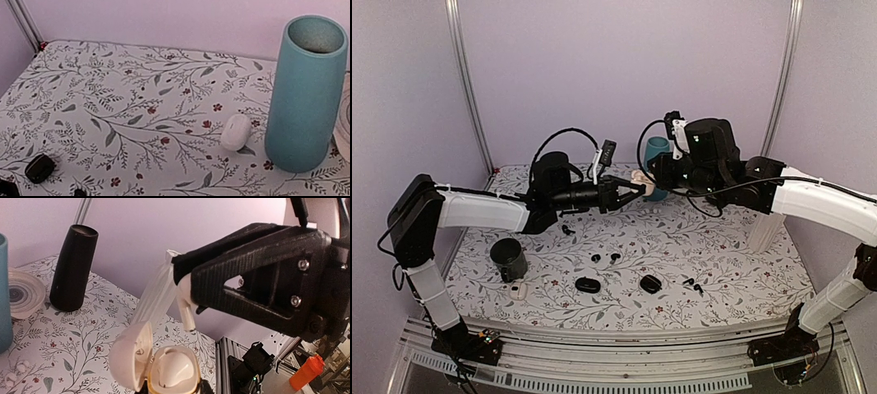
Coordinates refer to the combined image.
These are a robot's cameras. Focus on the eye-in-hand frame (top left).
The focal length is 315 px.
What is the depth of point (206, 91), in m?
0.562
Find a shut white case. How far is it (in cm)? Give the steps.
Location: (235, 131)
Edge pixels: (223, 126), (248, 138)
Size in pixels = sqrt((248 - 223)^2 + (138 - 126)^2) = 28 px
Real size: about 4.3 cm
Depth = focal length * real size / size in pixels = 315 * 4.3 / 28 = 48.4 cm
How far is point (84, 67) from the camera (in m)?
0.705
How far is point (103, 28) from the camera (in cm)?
72.3
